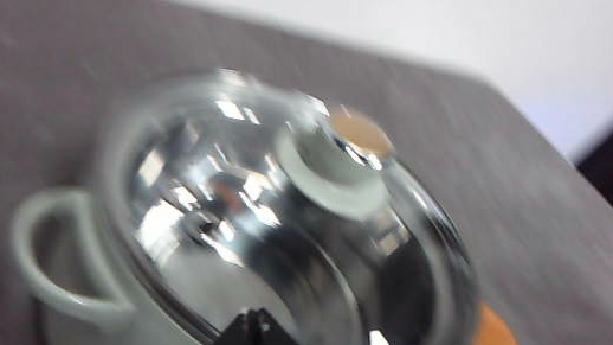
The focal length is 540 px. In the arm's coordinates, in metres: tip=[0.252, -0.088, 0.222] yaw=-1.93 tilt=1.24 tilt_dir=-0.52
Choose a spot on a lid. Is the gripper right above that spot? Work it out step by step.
Lid: at (269, 242)
Going straight down, the gripper lands: below the picture
Offset right in the picture ≈ 0.090 m
Offset up in the picture ≈ 0.228 m
Picture right, in the arm's axes = (cos(yaw), sin(yaw)) = (cos(-1.93), sin(-1.93)) = (-0.352, -0.936)
Picture up, in the arm's axes = (-sin(yaw), cos(yaw)) = (0.936, -0.352)
Move = offset right · picture right + offset up · picture up = 0.090 · (-0.352, -0.936) + 0.228 · (0.936, -0.352) = (0.182, -0.164) m
New position = tip + move = (0.252, -0.088) + (0.182, -0.164) = (0.434, -0.252) m
Length of the move = √(0.182² + (-0.164)²) = 0.245 m
Lined up (within 0.02 m)? 0.245 ≥ 0.02, so no
